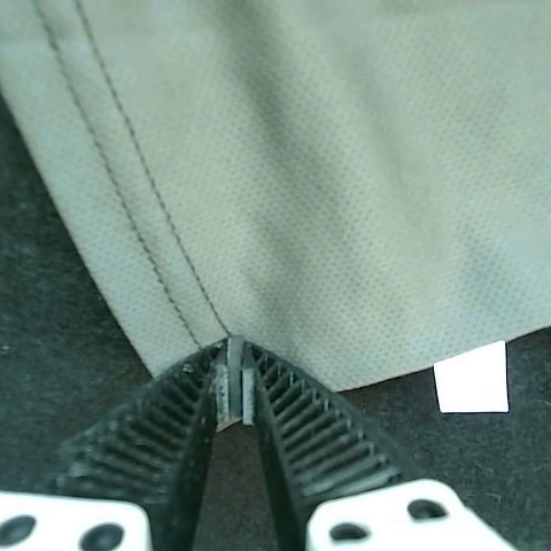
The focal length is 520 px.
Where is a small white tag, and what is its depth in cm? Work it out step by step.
Location: (471, 379)
Endpoints: (435, 379), (505, 376)
Apparent size = sqrt((505 - 435)^2 + (379 - 376)^2) = 70 px
Actual size: about 2.0 cm
Depth = focal length * actual size / apparent size = 520 * 2.0 / 70 = 14.9 cm
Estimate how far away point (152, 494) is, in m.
0.092
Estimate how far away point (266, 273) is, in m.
0.146
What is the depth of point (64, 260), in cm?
13.4
